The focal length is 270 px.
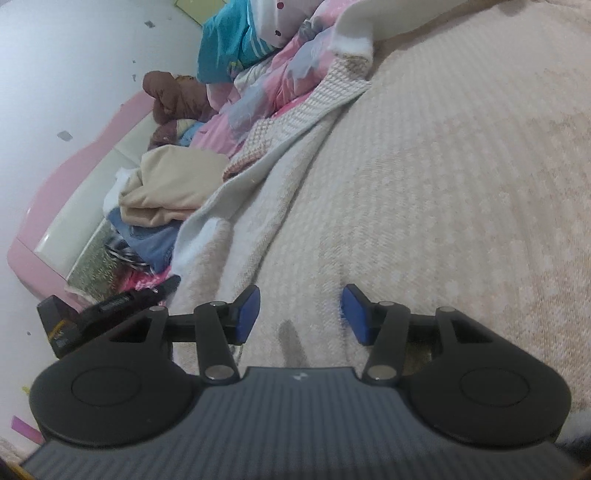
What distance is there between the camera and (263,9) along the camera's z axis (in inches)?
24.06

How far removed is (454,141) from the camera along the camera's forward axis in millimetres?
173

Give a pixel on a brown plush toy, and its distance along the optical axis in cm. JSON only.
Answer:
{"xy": [174, 96], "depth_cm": 114.0}

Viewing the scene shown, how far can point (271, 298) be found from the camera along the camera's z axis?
20.3cm

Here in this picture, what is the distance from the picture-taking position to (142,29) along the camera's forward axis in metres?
1.374

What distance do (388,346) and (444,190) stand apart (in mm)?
122

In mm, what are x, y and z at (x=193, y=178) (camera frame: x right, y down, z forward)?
(-220, -97, 532)

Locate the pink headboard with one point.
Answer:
[55, 192]

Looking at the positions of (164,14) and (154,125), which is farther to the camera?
(164,14)

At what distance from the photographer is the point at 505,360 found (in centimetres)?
4.8

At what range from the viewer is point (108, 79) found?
3.711ft

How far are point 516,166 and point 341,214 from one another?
134 mm

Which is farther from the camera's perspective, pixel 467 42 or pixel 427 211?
pixel 467 42

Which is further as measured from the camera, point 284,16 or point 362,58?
point 284,16

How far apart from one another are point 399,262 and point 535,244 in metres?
0.078

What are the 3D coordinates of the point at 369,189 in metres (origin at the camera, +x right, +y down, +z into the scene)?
(0.053, -0.027, 0.206)

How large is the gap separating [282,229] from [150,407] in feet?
0.745

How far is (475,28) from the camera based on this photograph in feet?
0.879

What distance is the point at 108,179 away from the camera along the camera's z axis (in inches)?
40.10
